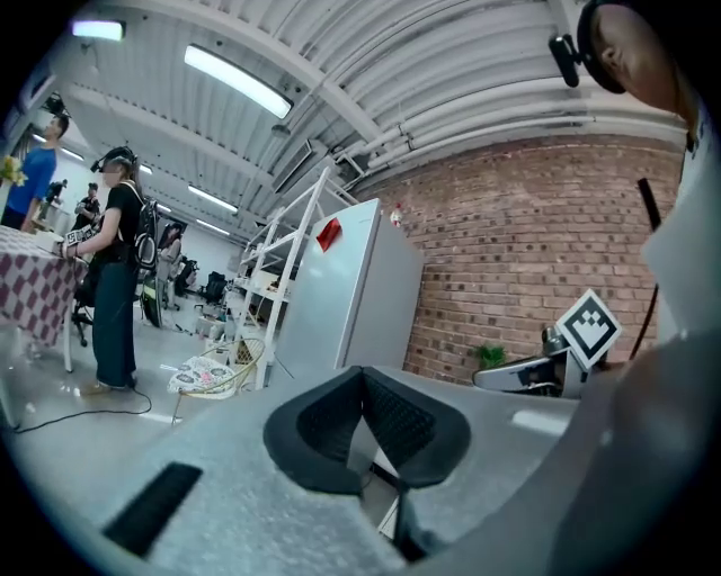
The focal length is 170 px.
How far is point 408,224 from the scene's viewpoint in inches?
52.29

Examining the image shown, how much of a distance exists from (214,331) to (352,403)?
3.119 m

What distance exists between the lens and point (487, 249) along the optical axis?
863mm

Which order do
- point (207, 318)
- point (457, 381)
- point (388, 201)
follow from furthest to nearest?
point (207, 318) > point (388, 201) > point (457, 381)

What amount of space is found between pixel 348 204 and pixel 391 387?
57.18 inches

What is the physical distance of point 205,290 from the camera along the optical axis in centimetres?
378.8

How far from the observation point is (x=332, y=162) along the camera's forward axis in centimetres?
168.5

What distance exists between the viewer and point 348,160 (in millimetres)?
1575

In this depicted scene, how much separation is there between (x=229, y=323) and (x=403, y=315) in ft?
7.997

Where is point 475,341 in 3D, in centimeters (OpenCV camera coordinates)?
(59.9, 30.2, 77.1)

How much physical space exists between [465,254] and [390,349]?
0.723 metres

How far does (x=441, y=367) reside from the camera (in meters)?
0.843

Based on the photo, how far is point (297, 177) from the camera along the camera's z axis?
2.058m

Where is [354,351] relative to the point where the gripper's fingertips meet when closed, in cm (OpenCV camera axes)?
(-3.5, 20.1, 50.5)

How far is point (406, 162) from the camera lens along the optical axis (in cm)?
153.2

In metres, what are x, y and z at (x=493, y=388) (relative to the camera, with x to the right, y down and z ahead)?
(0.173, 0.137, 0.169)

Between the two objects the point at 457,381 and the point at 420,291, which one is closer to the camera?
the point at 457,381

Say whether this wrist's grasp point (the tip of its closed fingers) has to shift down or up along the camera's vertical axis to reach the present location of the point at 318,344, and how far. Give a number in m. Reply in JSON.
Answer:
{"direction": "down", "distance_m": 0.183}

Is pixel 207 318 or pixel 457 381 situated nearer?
pixel 457 381

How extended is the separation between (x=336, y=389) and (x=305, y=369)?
66.7 cm

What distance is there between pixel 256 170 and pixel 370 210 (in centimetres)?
285.6

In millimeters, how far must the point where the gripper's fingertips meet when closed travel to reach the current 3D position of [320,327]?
582

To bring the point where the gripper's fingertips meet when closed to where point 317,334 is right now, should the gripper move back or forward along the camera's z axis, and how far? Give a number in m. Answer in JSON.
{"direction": "forward", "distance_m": 0.544}

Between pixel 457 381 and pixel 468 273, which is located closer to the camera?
pixel 457 381

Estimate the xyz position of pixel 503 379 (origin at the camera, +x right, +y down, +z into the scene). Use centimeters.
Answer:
(18.3, 12.4, 16.6)

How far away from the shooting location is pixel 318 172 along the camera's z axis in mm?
1868

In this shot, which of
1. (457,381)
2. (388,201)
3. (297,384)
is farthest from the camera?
(388,201)
